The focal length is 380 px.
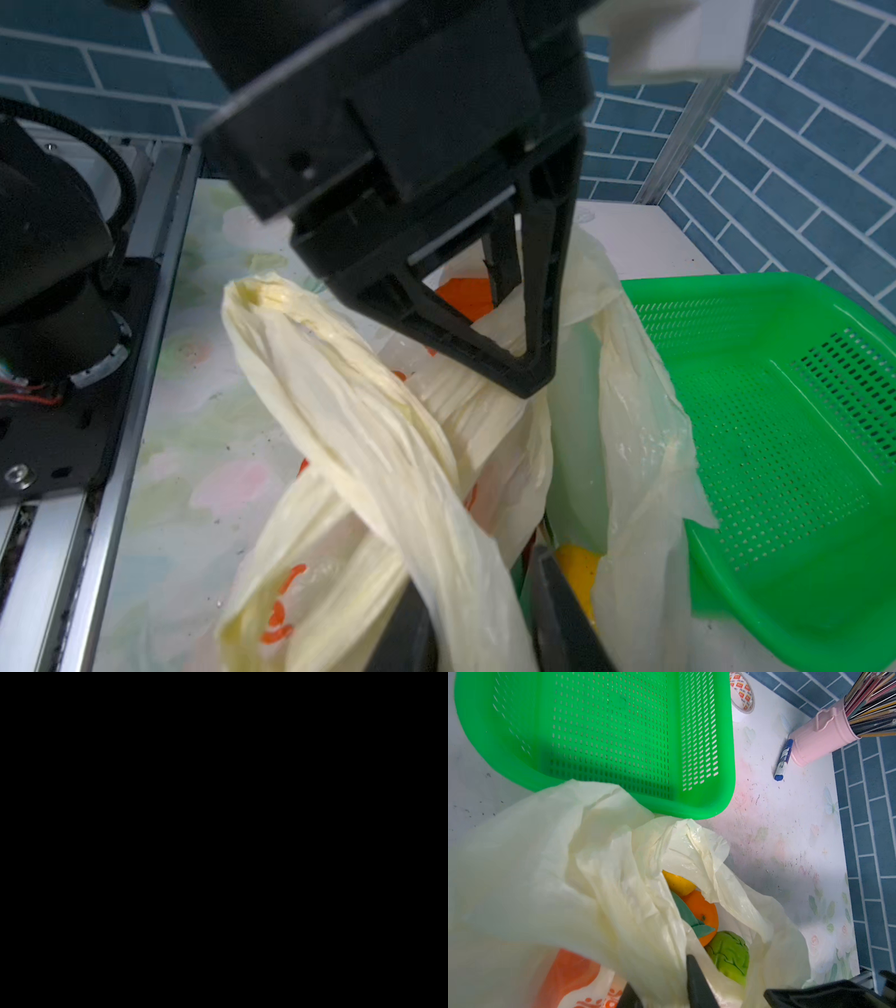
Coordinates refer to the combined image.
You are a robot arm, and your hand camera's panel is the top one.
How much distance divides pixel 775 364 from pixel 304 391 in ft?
1.820

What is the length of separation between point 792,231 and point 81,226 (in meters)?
0.744

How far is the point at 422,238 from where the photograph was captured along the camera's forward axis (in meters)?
0.087

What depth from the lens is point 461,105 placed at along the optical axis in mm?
66

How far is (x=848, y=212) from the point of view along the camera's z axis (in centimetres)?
44.1

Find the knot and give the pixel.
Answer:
(427, 444)

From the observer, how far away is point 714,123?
0.603 m

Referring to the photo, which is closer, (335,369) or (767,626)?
(335,369)

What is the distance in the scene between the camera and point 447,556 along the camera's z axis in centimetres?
7.9

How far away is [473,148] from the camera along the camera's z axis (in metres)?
0.071

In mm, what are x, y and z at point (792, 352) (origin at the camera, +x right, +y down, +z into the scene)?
(419, 19, 424)

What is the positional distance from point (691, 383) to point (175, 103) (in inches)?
25.88

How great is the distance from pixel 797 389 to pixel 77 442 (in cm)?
67.9

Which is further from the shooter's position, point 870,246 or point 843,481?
point 870,246

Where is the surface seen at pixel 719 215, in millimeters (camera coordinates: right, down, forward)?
(456, -189, 603)

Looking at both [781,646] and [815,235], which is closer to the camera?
[781,646]

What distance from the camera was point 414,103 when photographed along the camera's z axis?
6.4 cm

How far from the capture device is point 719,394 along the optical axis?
0.393 meters
